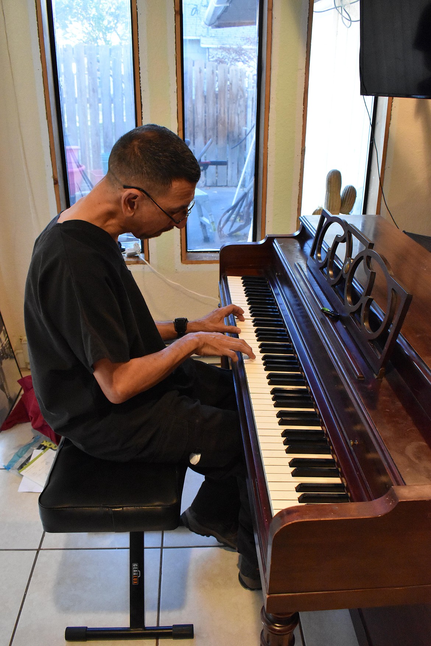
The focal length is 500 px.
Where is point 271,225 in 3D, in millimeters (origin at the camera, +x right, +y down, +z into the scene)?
(336, -586, 3037)

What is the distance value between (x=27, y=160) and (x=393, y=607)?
2.62 meters

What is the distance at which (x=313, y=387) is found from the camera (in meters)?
1.37

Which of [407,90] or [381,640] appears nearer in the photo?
[381,640]

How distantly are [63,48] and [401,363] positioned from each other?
8.50ft

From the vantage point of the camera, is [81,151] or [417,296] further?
[81,151]

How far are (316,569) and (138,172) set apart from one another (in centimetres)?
100

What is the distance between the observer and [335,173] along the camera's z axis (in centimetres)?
260

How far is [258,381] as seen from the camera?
1.49m

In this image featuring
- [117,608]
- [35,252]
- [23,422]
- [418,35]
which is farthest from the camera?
[23,422]

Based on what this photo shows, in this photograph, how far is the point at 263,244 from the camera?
2.23 meters

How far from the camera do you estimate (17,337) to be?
10.1 feet

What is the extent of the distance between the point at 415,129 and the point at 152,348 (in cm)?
224

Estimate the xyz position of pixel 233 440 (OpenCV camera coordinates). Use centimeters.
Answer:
(6, 36, 156)

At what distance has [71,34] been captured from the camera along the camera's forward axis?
2752mm

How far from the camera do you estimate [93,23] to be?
9.00ft

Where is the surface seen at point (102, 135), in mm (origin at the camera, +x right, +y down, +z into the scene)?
(-661, -1098, 2953)

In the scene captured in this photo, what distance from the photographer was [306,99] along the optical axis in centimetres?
279

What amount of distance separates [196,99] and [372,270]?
6.95 ft

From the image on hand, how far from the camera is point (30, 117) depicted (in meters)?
2.67

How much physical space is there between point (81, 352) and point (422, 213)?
2593mm

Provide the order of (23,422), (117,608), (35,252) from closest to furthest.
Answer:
(35,252)
(117,608)
(23,422)

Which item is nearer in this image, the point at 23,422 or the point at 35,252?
the point at 35,252
